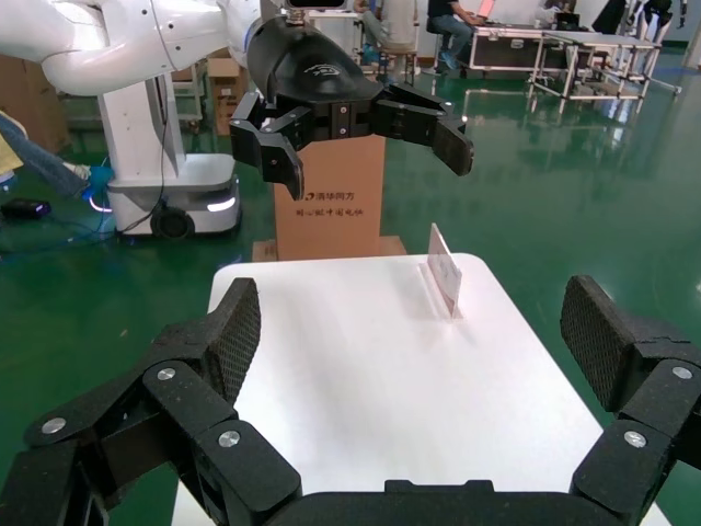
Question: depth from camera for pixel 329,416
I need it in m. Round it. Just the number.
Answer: 0.7

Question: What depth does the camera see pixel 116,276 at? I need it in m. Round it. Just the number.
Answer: 2.4

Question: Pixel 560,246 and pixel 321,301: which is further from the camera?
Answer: pixel 560,246

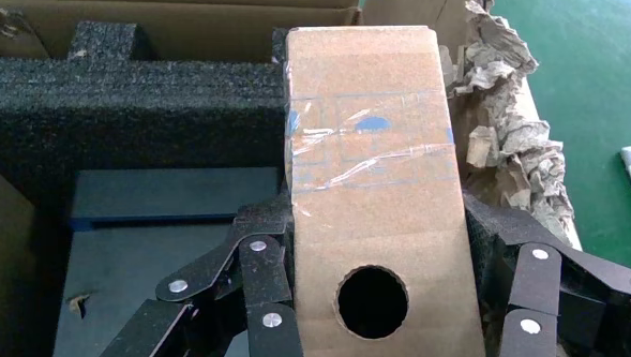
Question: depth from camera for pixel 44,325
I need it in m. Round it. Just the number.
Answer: 0.4

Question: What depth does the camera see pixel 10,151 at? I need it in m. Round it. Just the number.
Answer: 0.3

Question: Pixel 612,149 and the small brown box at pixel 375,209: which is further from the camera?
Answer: pixel 612,149

